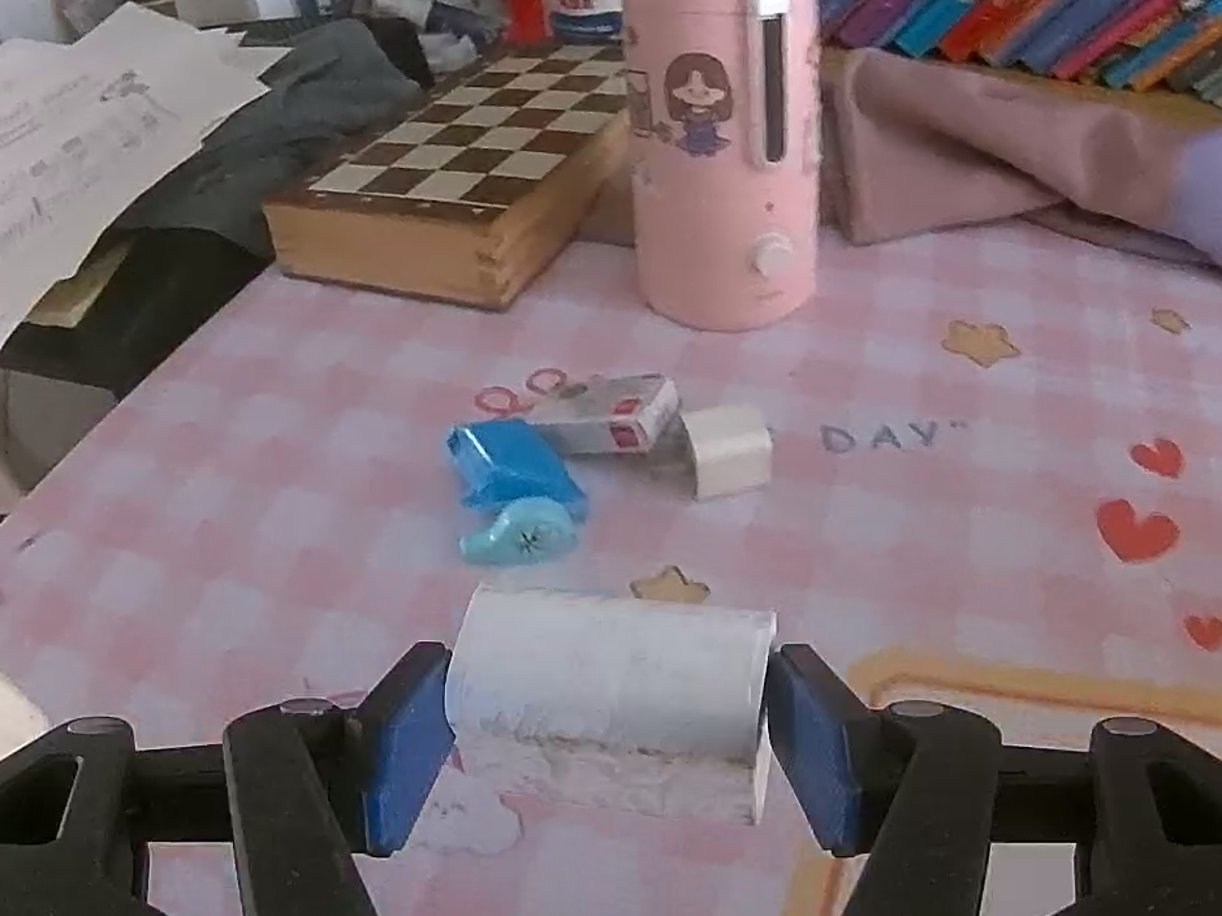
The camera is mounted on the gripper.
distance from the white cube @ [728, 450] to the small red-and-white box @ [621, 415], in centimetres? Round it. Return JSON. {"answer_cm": 4}
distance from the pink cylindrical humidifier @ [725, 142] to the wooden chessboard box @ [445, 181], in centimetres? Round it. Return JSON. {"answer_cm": 16}
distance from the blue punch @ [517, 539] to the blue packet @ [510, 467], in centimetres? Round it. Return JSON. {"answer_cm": 3}
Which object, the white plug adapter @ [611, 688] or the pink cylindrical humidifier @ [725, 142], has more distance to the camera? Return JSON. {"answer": "pink cylindrical humidifier"}
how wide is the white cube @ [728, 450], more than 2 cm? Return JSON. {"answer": true}
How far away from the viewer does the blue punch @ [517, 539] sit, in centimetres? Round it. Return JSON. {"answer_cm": 34}
